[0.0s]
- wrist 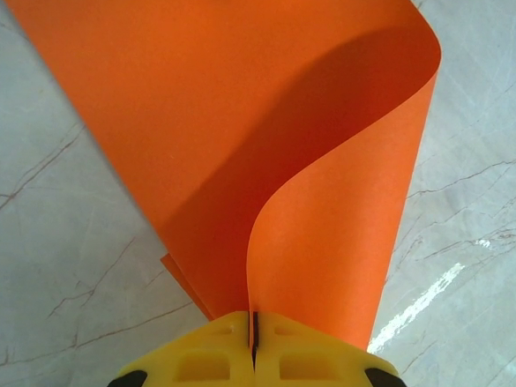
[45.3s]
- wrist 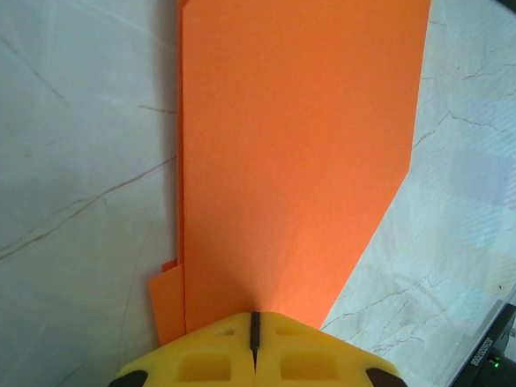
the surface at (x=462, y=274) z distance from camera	23.1 centimetres.
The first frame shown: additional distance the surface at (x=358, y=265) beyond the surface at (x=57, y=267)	2.3 centimetres.
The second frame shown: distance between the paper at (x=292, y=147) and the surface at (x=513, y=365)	39.4 centimetres.
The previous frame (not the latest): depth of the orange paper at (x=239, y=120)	9.2 centimetres.
